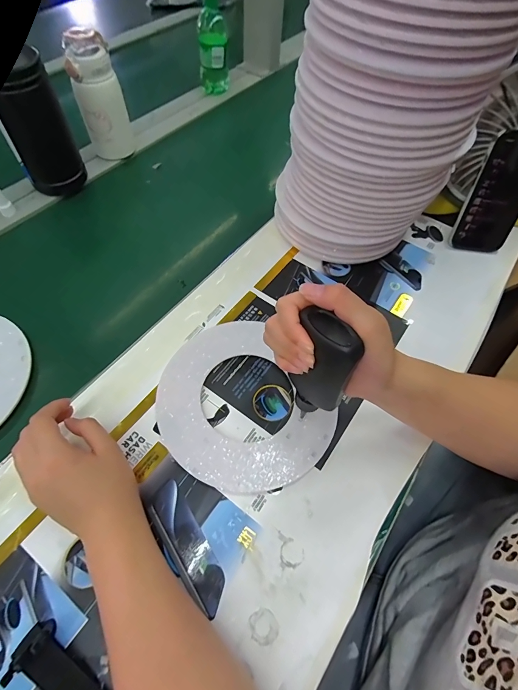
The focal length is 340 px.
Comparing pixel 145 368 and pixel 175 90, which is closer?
pixel 145 368

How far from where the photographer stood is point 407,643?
0.32m

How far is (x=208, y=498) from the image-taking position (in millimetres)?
322

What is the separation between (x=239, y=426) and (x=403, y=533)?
0.30 metres

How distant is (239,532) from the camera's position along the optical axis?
1.019ft

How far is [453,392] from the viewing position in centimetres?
29.7

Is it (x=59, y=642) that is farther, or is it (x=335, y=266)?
(x=335, y=266)

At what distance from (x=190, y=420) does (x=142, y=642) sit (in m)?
0.18

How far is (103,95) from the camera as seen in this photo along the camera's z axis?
0.53 metres

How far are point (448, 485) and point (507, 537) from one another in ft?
0.71

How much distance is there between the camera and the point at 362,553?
0.31m

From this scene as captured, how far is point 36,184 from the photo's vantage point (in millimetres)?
528

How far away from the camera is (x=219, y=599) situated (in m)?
0.29

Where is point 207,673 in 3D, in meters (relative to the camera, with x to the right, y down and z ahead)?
(-0.036, 0.227, 0.233)

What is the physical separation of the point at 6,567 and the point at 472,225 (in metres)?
0.67

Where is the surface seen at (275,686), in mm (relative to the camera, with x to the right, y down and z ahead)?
(12, 264, 262)

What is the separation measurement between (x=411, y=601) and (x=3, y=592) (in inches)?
14.99

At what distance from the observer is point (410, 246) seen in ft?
1.70

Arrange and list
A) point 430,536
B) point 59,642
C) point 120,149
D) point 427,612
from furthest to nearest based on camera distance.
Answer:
point 120,149 > point 430,536 > point 427,612 > point 59,642

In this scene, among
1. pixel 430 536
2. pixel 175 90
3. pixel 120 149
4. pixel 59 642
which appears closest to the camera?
pixel 59 642

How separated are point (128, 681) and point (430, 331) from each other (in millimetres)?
441

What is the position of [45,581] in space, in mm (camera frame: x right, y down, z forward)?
(-181, 201, 284)

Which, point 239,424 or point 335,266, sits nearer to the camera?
point 239,424
